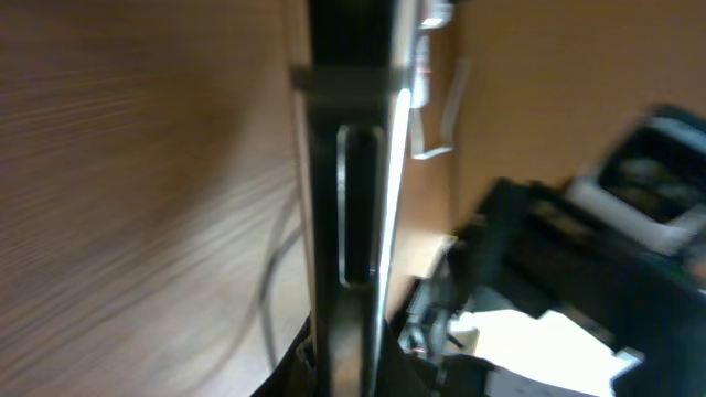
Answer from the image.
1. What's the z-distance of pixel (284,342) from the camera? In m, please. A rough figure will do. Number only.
0.33
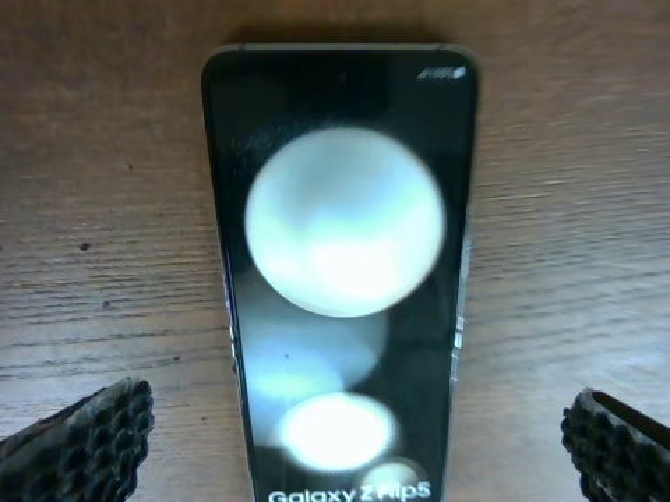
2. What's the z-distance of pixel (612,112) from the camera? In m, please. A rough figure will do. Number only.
0.13
